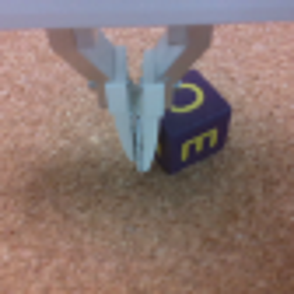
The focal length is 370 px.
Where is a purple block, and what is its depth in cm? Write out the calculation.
Position in the image: (194, 127)
Edges: (176, 168), (212, 88)
Span in pixels = √((212 − 176)² + (168 − 88)²) = 88 px
True span ≈ 4.4 cm
Distance = focal length × true span / span in pixels = 370 × 4.4 / 88 = 18.5 cm
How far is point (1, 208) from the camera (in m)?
0.188
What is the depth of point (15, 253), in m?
0.173
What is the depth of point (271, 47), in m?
0.254
